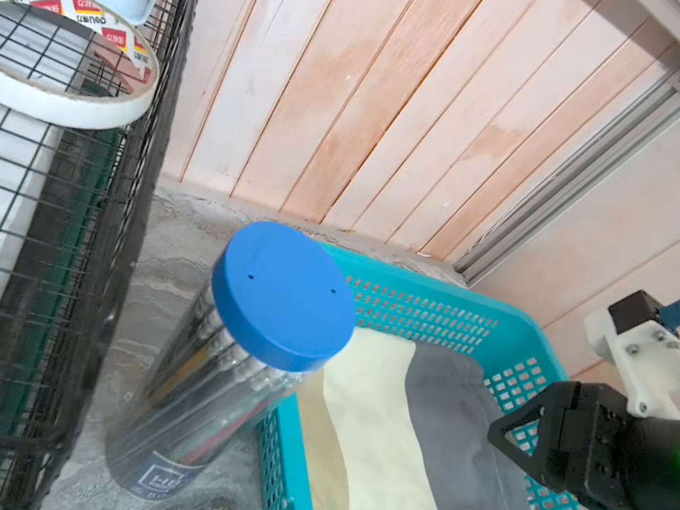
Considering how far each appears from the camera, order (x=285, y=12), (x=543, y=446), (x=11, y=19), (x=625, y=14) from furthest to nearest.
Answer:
1. (x=625, y=14)
2. (x=285, y=12)
3. (x=543, y=446)
4. (x=11, y=19)

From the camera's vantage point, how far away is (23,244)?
0.152 meters

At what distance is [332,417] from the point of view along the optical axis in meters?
0.398

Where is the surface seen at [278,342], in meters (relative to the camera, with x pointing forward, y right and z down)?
(0.184, -0.026, 0.033)

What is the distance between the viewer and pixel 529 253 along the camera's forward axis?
0.712 meters

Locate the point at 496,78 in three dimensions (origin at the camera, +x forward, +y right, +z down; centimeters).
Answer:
(54.6, 16.8, -18.0)

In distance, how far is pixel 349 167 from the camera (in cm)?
58.2

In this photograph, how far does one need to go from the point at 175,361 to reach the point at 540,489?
408mm

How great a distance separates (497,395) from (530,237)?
0.253 meters

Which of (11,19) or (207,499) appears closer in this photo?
(11,19)

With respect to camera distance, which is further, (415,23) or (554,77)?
(554,77)

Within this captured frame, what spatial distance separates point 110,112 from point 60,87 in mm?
25

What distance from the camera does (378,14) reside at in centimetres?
45.9

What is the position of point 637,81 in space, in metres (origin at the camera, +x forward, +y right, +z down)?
(0.600, 0.341, -0.188)

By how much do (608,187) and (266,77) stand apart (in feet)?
1.511

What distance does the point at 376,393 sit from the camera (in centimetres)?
44.8

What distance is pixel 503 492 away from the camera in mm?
453

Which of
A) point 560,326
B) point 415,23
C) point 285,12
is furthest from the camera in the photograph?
point 560,326

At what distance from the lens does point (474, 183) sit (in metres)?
0.654

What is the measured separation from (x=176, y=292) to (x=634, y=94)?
0.576m

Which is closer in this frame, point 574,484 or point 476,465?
point 574,484

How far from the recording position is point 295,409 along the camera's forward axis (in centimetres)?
28.8

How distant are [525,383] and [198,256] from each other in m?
0.373
